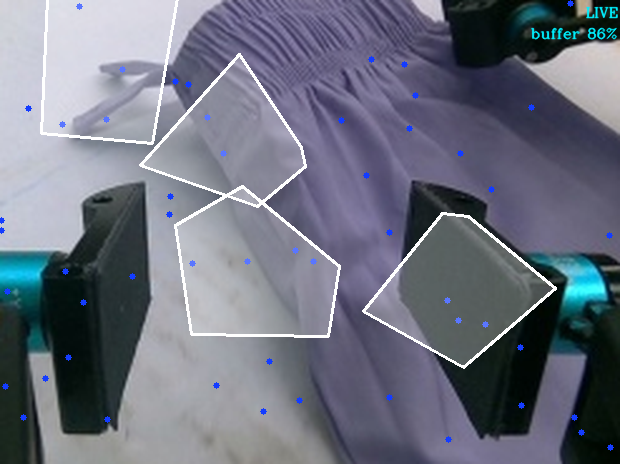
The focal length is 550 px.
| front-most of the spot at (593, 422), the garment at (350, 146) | The spot at (593, 422) |
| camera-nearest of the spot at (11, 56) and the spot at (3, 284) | The spot at (3, 284) |
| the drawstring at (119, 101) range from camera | 7.4 in |
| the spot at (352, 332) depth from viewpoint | 5.8 in |
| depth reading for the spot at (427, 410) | 5.4 in |
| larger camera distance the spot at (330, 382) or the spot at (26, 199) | The spot at (26, 199) |
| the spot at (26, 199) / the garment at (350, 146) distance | 4.3 in |
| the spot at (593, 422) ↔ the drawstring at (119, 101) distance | 6.7 in |
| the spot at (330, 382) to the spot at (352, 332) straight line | 0.6 in |
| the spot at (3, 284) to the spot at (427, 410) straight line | 4.0 in |
